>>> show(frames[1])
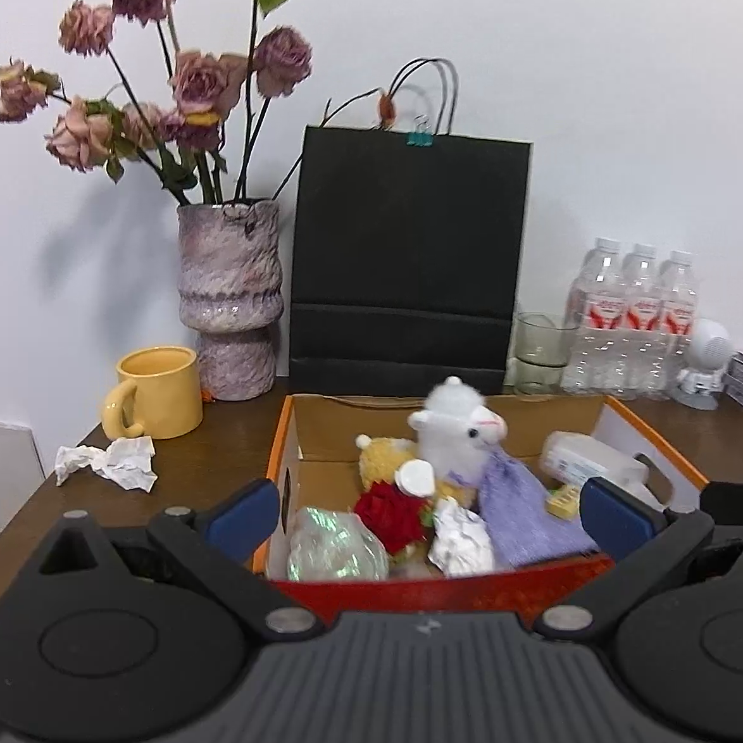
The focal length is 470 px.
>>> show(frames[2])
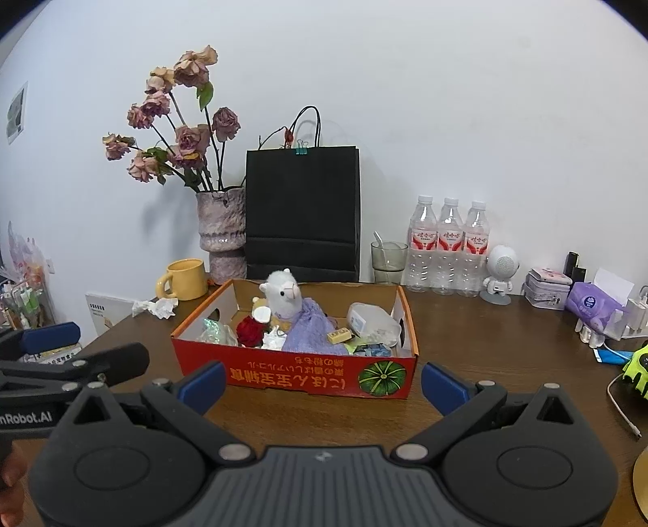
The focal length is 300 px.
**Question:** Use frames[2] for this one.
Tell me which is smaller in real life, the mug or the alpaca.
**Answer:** the alpaca

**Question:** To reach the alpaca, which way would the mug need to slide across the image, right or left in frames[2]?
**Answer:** right

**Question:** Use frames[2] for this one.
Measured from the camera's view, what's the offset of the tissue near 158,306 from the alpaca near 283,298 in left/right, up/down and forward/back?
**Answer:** left: 12.1in, down: 0.8in, forward: 5.7in

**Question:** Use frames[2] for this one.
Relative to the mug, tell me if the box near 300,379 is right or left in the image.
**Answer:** right

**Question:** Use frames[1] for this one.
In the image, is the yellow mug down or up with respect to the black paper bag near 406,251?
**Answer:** down

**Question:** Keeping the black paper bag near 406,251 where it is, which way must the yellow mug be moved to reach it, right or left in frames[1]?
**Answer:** right

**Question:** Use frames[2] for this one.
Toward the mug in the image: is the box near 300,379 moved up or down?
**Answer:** up

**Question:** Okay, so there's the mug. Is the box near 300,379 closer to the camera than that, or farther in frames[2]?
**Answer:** closer

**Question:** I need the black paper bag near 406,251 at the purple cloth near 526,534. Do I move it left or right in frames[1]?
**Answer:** right

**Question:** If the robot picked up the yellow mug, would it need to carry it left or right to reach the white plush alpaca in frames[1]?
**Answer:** right

